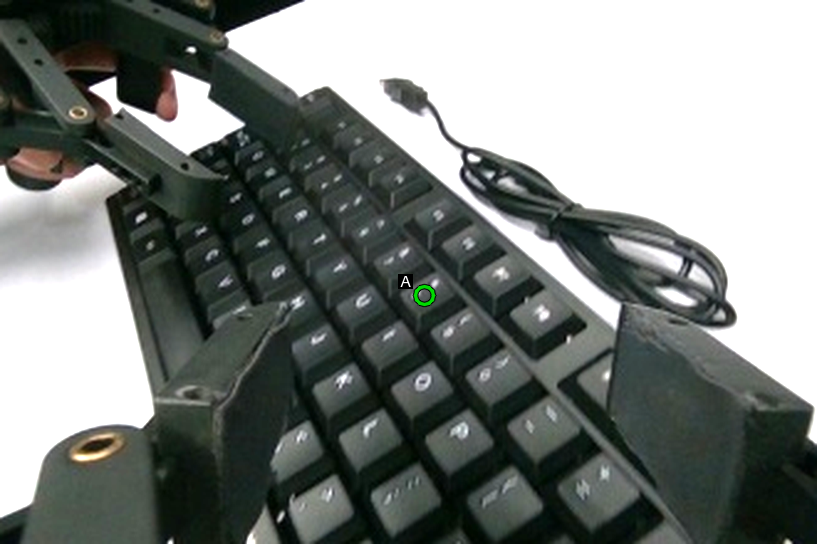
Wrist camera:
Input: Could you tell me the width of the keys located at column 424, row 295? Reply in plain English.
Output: In reality, the keys located at column 424, row 295 is 0.6 inches wide.
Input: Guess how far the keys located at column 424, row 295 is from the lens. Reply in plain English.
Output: The estimated depth of the keys located at column 424, row 295 from the camera is 6.7 inches.
